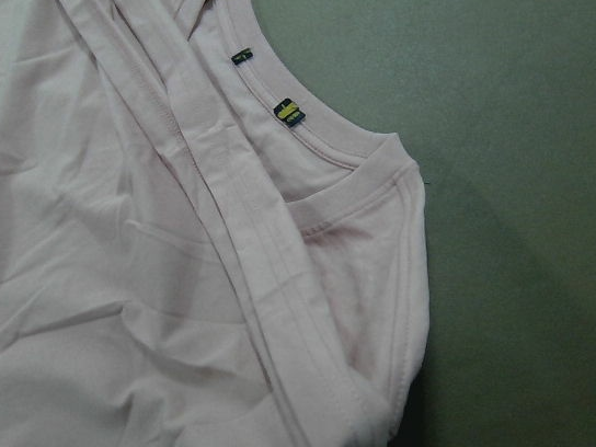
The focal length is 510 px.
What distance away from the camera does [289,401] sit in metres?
0.18

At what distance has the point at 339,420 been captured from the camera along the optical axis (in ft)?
0.56

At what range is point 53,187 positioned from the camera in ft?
1.00

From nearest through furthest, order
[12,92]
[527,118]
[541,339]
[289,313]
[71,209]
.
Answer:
1. [289,313]
2. [541,339]
3. [527,118]
4. [71,209]
5. [12,92]

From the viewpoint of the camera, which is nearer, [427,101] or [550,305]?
[550,305]

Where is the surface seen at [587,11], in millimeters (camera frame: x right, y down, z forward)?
(152, -111, 269)

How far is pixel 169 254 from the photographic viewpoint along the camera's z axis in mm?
267

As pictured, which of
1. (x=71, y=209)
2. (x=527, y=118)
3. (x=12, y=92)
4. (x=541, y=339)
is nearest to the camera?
(x=541, y=339)

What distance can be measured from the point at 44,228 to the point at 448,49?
9.94 inches

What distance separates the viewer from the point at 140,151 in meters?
0.29

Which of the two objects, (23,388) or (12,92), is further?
(12,92)

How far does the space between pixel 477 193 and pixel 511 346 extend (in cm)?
7.6

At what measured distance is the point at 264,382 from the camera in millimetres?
225

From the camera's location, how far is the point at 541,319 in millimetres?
233

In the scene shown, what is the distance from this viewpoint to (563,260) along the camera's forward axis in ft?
0.78

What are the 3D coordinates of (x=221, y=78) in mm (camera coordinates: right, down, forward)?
(-46, -87, 304)

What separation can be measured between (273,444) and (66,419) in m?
0.12

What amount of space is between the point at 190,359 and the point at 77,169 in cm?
14.2

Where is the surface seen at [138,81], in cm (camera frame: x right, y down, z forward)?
(-9.6, -8.6, 30.7)

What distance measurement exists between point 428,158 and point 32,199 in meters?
0.23

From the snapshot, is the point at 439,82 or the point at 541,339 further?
the point at 439,82

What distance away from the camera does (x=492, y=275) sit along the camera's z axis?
243mm

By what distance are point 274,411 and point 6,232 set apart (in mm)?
204
